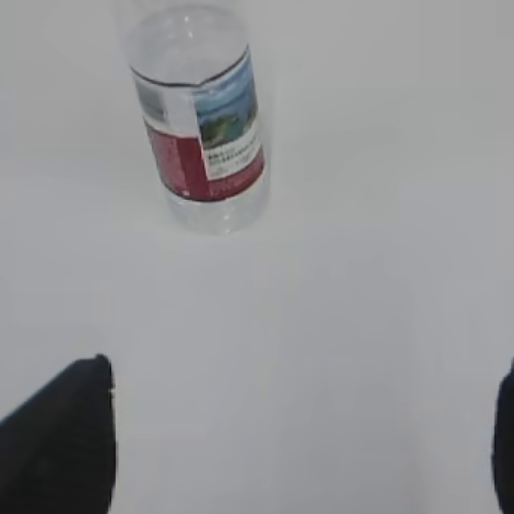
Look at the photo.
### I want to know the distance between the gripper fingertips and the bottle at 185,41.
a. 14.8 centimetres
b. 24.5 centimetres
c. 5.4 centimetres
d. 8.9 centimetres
b.

